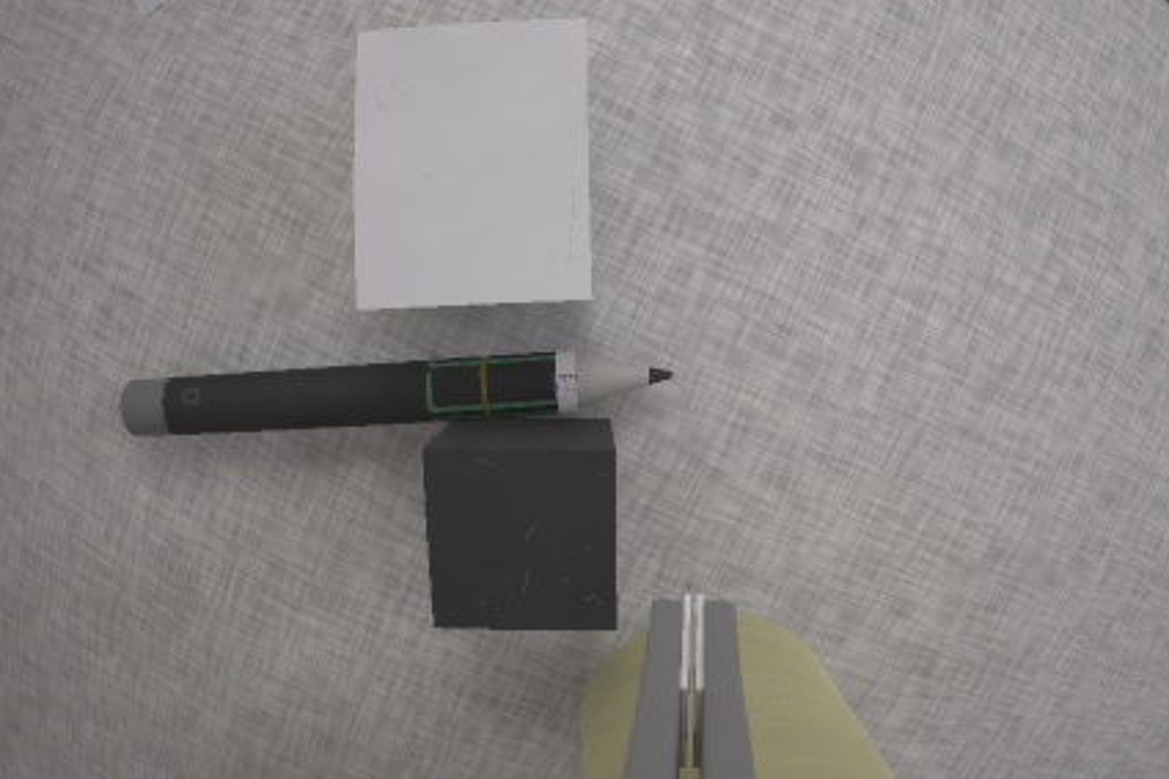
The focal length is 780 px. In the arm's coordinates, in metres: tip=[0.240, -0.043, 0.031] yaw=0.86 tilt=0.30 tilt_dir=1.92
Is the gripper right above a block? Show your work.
Block: pixel (521, 524)
Where the gripper would land: (647, 494)
Offset right in the image ≈ -0.030 m
Offset up in the image ≈ 0.004 m
Image right, in the arm's axes = (cos(yaw), sin(yaw)) = (cos(0.86), sin(0.86)) = (0.652, 0.758)
Image up, in the arm's axes = (-sin(yaw), cos(yaw)) = (-0.758, 0.652)
Move = offset right × image right + offset up × image up = -0.030 × (0.652, 0.758) + 0.004 × (-0.758, 0.652) = (-0.023, -0.020) m
Target = tip + move = (0.240, -0.043) + (-0.023, -0.020) = (0.217, -0.063) m
Length of the move = √((-0.023)² + (-0.020)²) = 0.030 m
Lined up (within 0.02 m)? 0.030 ≥ 0.02, so no
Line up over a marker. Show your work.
Marker: pixel (378, 395)
Where the gripper would land: (647, 494)
Offset right in the image ≈ -0.067 m
Offset up in the image ≈ 0.028 m
Image right, in the arm's axes = (cos(yaw), sin(yaw)) = (cos(0.86), sin(0.86)) = (0.652, 0.758)
Image up, in the arm's axes = (-sin(yaw), cos(yaw)) = (-0.758, 0.652)
Move = offset right × image right + offset up × image up = -0.067 × (0.652, 0.758) + 0.028 × (-0.758, 0.652) = (-0.065, -0.033) m
Target = tip + move = (0.240, -0.043) + (-0.065, -0.033) = (0.175, -0.076) m
Length of the move = √((-0.065)² + (-0.033)²) = 0.073 m
Lined up before moving (within 0.02 m)? 0.073 ≥ 0.02, so no
